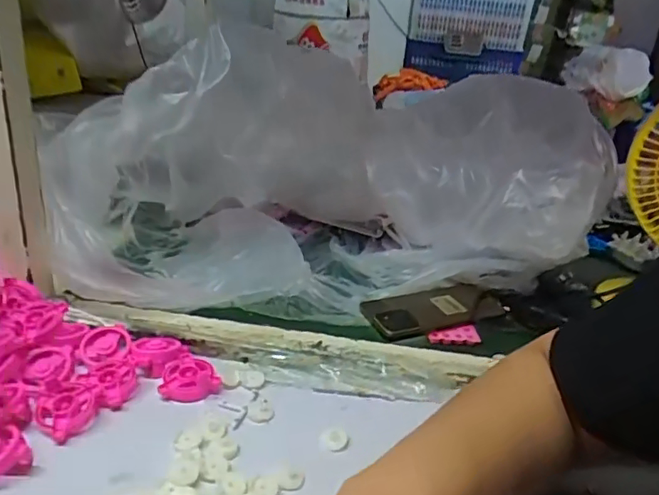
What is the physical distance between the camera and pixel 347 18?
1.83 m

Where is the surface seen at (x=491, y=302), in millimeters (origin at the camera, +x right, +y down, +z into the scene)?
(207, 69, 691)

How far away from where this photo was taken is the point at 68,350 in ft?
1.72

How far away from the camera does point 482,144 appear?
69.4 centimetres

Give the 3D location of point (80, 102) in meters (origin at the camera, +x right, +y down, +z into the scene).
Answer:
(-0.775, -0.451, 1.690)

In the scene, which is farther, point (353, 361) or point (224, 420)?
point (353, 361)

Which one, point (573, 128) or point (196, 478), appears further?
point (573, 128)

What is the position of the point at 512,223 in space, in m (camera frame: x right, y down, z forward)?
(0.229, -0.030, 0.680)

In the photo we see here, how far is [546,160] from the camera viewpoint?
68.5 centimetres

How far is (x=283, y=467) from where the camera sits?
0.45m

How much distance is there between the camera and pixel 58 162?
1.917 feet

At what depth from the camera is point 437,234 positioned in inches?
26.88

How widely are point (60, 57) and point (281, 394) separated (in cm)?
134.8

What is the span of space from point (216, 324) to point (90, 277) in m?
0.14

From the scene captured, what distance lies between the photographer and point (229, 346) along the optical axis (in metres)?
0.57

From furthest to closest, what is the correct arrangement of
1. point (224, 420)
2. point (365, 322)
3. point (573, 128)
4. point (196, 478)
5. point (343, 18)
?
point (343, 18) > point (573, 128) > point (365, 322) > point (224, 420) > point (196, 478)

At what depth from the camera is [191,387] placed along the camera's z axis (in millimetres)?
506

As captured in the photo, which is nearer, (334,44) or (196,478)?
(196,478)

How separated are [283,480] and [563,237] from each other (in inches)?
17.04

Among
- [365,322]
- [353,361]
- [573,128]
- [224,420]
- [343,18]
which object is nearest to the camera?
[224,420]

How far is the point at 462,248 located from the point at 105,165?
43.4 cm

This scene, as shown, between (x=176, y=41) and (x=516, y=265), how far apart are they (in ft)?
3.97

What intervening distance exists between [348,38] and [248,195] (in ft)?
4.35
